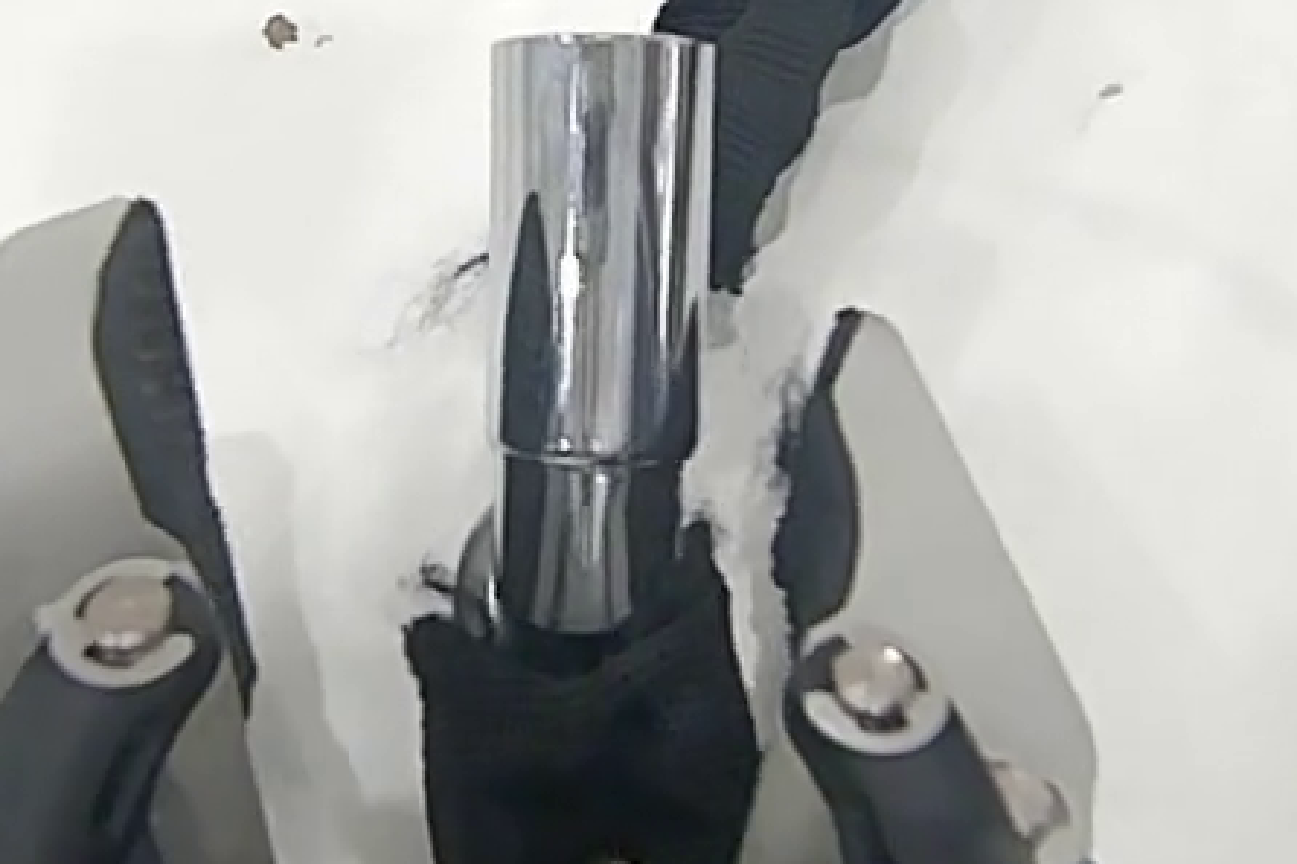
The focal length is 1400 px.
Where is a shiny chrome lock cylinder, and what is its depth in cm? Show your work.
Pixel: (603, 205)
Endpoints: (601, 33), (601, 635)
Apparent size = 635 − 33 = 602 px
Actual size ≈ 4.6 cm
Distance from the camera = focal length × actual size ÷ apparent size = 1400 × 4.6 ÷ 602 = 10.7 cm
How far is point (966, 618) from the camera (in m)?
0.097
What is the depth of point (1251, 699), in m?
0.129
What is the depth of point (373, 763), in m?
0.136
